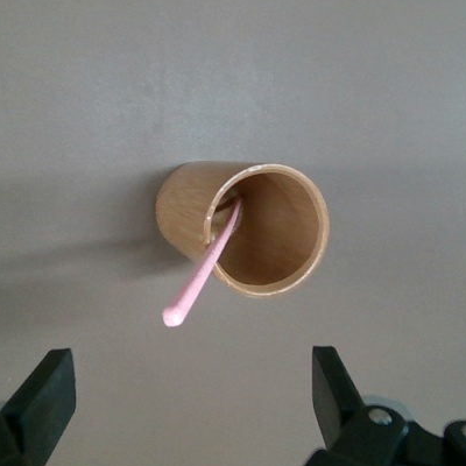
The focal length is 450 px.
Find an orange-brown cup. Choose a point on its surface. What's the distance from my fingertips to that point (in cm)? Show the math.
Where the fingertips would meet: at (193, 359), depth ≈ 16.4 cm
Orange-brown cup: at (275, 248), depth ≈ 31.7 cm
Ahead = object depth - fingertip depth = 31.7 - 16.4 = 15.3 cm
Right of the fingertips ≈ 4.8 cm
Down from the fingertips ≈ -2.2 cm
Straight-line distance = √(ahead² + right² + down²) = √(15.3² + 4.8² + (-2.2)²) = 16.2 cm
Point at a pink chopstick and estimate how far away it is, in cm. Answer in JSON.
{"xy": [175, 315], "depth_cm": 17.5}
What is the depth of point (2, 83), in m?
0.313
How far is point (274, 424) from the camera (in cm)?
42.4
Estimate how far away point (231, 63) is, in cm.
36.9
